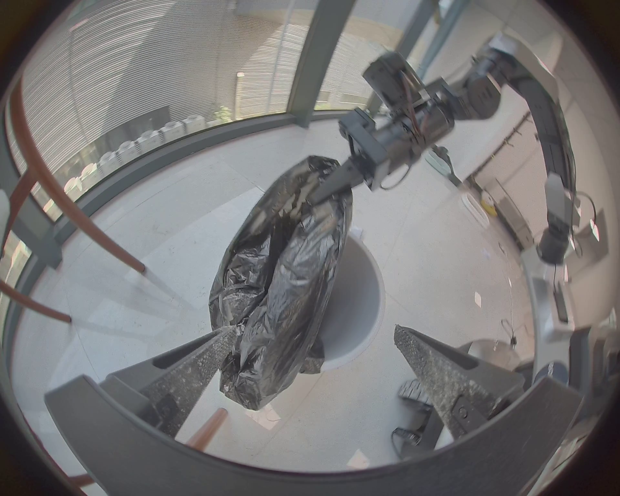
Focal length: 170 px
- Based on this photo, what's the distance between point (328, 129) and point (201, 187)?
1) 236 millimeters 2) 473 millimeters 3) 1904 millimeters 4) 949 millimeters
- 4)
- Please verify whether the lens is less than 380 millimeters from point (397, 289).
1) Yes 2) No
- 2)
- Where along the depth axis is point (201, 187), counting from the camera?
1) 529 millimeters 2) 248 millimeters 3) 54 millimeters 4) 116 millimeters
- 1)
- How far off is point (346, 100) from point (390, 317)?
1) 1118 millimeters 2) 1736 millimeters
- 2)
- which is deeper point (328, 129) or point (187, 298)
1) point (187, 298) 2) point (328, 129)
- 2)
